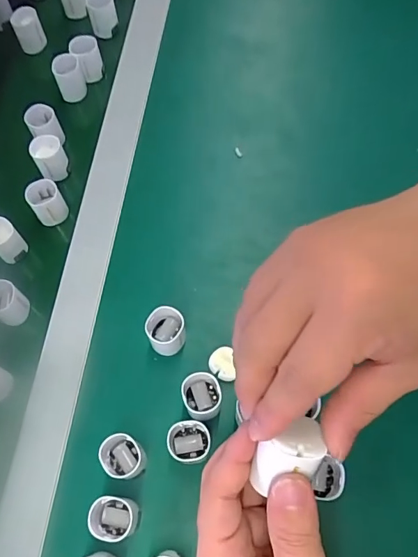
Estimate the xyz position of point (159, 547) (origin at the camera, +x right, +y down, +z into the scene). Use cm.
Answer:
(-3.6, 19.6, 31.2)

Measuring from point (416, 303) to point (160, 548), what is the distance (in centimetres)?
25.5

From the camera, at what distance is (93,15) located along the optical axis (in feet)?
1.75

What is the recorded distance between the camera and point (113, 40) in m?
0.55

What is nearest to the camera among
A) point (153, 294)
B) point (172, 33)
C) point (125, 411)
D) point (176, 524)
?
point (176, 524)

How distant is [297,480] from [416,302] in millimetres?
94

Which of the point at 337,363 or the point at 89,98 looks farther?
the point at 89,98

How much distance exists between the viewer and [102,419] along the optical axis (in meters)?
0.36

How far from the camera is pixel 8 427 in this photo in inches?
40.19

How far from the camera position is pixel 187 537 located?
319 mm

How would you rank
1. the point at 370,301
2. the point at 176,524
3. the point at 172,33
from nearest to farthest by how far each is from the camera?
the point at 370,301 → the point at 176,524 → the point at 172,33

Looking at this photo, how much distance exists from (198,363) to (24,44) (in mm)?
434

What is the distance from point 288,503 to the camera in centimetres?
20.4

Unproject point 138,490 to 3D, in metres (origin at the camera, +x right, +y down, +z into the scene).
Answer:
(-0.053, 0.162, 0.330)

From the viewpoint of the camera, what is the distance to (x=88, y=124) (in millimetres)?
549

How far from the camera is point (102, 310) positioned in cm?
39.6

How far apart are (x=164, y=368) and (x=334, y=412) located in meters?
0.19

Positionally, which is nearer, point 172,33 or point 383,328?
point 383,328

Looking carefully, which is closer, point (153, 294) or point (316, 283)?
point (316, 283)

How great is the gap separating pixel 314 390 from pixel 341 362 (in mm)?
17

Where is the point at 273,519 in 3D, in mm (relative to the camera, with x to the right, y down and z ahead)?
(30, 112, 205)

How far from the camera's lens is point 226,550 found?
21.1 cm

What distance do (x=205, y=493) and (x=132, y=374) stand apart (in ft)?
0.56
